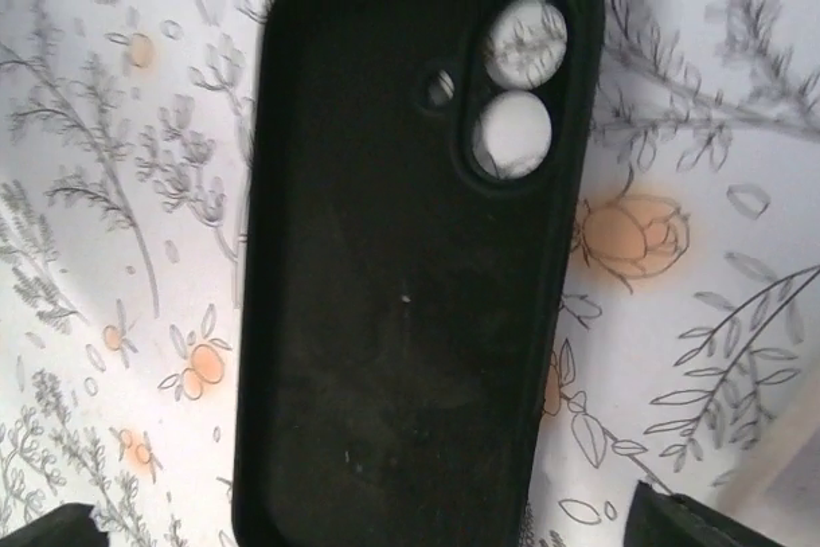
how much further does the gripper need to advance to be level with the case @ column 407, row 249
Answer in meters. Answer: The case @ column 407, row 249: 0.058 meters.
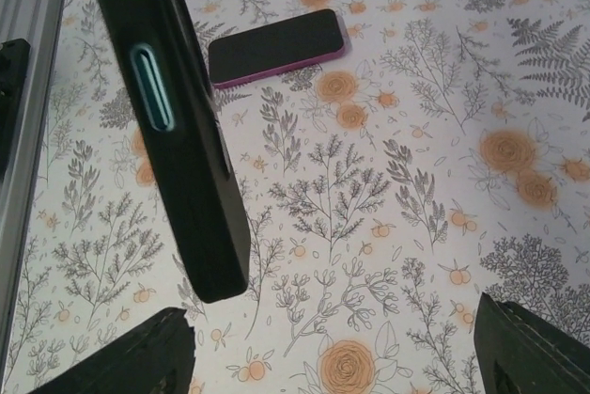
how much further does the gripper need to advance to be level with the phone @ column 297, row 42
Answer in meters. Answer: The phone @ column 297, row 42: 0.381 meters.
